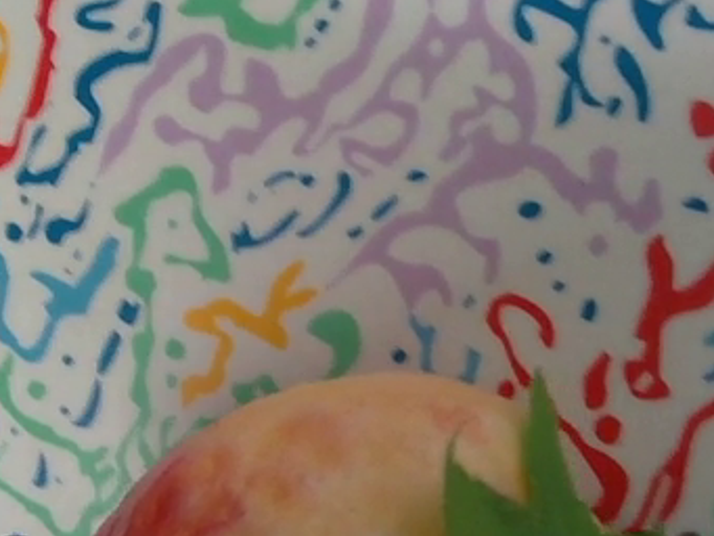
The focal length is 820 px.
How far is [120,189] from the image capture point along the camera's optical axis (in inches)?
4.38

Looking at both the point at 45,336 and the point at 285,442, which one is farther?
the point at 45,336

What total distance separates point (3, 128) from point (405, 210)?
0.060 meters

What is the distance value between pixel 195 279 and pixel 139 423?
22mm

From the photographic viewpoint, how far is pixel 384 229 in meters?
0.103

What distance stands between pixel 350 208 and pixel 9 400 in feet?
0.195

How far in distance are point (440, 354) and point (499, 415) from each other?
0.051ft

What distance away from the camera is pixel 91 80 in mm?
111

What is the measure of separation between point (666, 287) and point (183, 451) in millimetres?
57

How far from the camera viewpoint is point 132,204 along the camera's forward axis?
111mm

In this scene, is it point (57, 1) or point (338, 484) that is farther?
point (57, 1)

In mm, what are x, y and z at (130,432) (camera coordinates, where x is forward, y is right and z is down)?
(113, -32, 23)

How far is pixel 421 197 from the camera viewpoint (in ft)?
0.332

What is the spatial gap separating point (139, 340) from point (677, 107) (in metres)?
0.074

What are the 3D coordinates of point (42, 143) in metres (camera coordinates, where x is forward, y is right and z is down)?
(0.114, -0.045, -0.018)

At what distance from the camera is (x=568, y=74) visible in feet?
0.315

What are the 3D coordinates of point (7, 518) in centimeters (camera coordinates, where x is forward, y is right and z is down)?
(12.0, -5.3, 3.8)

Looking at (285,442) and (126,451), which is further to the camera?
(126,451)

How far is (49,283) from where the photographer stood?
115 millimetres

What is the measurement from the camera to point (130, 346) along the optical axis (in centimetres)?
11.2

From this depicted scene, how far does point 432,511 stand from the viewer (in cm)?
7.8
